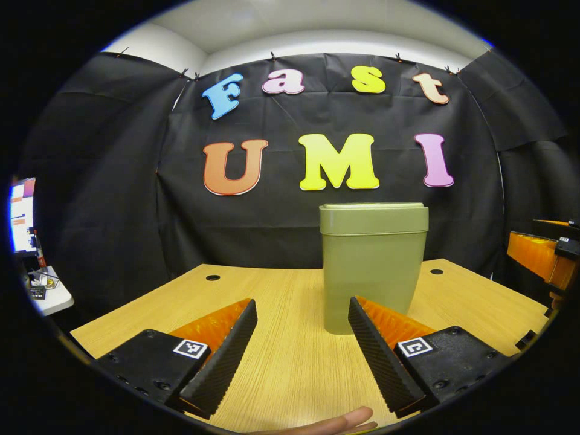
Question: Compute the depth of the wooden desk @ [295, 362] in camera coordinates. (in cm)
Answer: 22.9

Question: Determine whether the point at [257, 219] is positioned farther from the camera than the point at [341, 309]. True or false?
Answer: True.

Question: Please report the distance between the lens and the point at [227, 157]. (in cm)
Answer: 77.1

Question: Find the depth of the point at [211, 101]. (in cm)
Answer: 77.1

